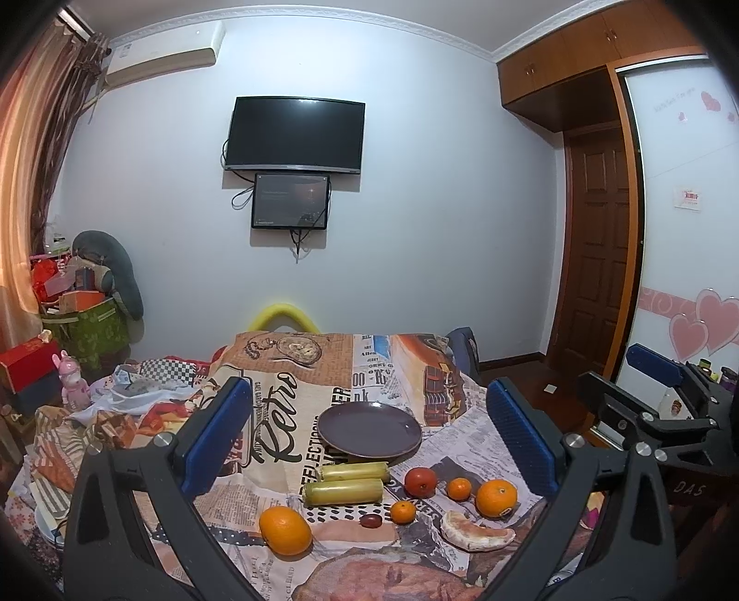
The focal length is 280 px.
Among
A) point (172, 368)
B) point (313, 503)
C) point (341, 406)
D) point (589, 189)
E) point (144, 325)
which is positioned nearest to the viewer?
point (313, 503)

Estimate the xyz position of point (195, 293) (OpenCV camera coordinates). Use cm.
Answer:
(-96.1, -2.6, 135.8)

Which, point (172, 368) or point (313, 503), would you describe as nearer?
point (313, 503)

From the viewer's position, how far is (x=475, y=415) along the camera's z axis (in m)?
0.548

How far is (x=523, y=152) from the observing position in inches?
68.15

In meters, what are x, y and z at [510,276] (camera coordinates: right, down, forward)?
(1.033, -0.161, 1.911)

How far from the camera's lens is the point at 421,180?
158.0cm

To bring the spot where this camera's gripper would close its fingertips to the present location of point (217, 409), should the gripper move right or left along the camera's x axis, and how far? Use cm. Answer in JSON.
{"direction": "left", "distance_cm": 5.5}

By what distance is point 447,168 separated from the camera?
1.605m

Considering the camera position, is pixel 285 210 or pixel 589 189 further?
pixel 589 189

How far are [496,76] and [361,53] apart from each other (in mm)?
1076

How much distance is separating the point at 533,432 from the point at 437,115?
1.909 metres

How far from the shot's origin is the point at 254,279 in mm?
1444

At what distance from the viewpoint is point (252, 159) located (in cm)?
123.7

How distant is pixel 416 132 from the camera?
4.929ft

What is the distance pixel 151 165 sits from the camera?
1.120 meters

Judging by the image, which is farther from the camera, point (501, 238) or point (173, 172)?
point (501, 238)

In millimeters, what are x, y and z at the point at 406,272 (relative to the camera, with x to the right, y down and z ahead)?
(219, -152, 1675)

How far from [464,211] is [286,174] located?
3.642 feet

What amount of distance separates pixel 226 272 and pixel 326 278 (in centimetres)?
56.0

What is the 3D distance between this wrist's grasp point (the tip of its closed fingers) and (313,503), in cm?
30.8

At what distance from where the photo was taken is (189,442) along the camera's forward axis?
0.217ft

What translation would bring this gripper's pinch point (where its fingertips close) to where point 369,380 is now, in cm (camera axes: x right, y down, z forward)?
(-0.1, 17.1, 56.0)

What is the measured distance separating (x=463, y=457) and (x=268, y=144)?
1.509 m

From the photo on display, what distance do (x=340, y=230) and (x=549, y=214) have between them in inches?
67.17

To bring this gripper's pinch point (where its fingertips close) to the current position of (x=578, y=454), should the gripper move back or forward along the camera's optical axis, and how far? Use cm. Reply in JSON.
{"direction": "back", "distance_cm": 7.3}

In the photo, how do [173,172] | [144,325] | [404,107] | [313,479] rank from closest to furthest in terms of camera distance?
[313,479] → [173,172] → [144,325] → [404,107]
